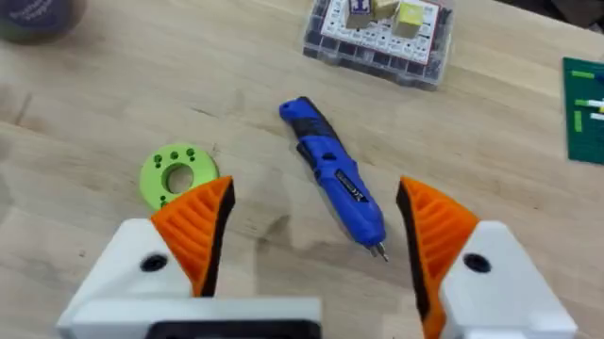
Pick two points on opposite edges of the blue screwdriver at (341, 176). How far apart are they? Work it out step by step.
Real span ~ 4.5 cm
Opposite edges: (323, 188), (357, 168)
Apparent span = sqrt((357 - 323)**2 + (188 - 168)**2) = 39 px
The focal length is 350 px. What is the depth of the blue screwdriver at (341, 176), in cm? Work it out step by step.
Depth = focal length * real span / apparent span = 350 * 4.5 / 39 = 40.4 cm
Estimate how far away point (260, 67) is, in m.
0.474
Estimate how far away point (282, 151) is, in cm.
45.0
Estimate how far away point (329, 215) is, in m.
0.436
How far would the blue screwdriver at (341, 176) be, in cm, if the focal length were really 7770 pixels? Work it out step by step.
Depth = focal length * real span / apparent span = 7770 * 4.5 / 39 = 896.5 cm
